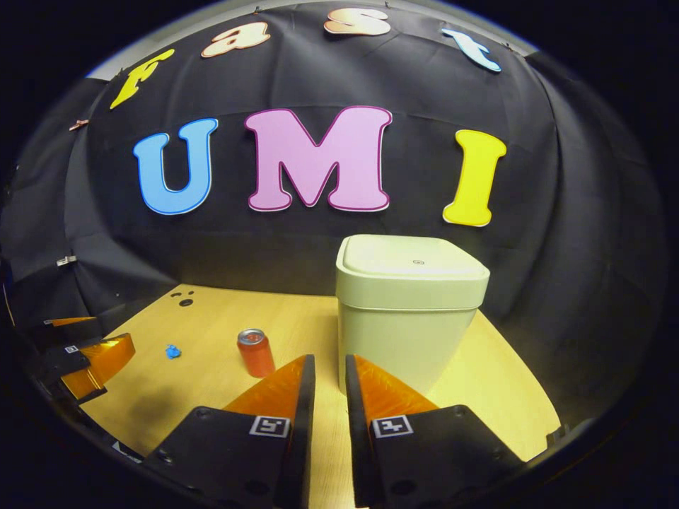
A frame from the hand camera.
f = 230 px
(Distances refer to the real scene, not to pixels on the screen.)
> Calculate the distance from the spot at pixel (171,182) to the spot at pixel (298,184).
Around 0.374 metres.
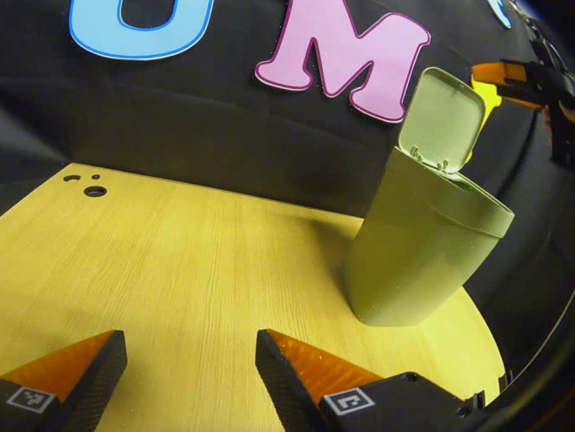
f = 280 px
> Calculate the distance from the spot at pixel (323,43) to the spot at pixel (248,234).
Around 0.485 metres.
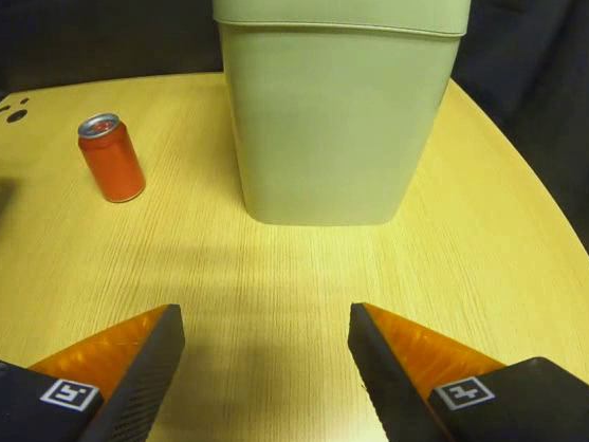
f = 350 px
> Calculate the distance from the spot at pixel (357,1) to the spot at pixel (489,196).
Around 0.350 metres.
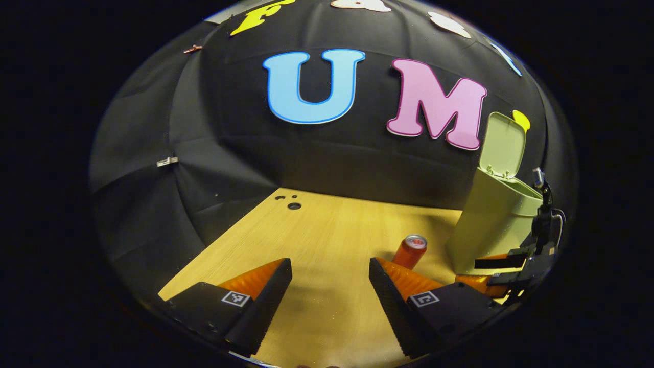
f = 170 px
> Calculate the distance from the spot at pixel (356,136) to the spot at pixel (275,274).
Around 0.490 metres.
